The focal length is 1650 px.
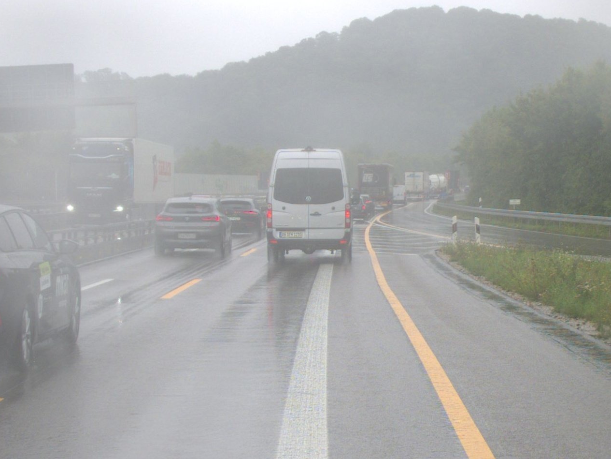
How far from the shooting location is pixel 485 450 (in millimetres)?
10015

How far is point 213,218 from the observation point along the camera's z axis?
137ft

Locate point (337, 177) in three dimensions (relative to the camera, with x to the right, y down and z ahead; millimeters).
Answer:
(715, -1163, 37240)

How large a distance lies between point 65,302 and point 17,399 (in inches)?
32.9

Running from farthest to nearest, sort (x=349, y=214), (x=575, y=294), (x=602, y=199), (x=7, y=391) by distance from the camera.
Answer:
(x=602, y=199)
(x=349, y=214)
(x=575, y=294)
(x=7, y=391)

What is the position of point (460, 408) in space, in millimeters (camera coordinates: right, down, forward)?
(1102, 1260, 11757)

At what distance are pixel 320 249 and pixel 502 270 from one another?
5.91 metres

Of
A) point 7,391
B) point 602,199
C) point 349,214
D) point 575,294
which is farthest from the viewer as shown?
point 602,199

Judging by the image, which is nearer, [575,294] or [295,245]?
[575,294]

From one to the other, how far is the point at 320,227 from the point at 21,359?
959 inches

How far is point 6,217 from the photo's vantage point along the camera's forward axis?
42.0ft

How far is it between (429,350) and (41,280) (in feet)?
15.6

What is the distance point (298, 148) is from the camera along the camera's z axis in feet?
123

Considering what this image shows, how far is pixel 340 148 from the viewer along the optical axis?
123ft

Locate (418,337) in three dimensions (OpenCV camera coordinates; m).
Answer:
(1.24, 1.18, 18.16)

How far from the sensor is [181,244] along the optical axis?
41980mm

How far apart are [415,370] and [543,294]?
10665mm

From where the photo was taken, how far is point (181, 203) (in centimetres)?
4194

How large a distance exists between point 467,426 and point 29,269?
3863 mm

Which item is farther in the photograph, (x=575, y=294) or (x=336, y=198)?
(x=336, y=198)

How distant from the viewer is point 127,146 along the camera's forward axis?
70673mm

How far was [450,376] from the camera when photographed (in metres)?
14.0
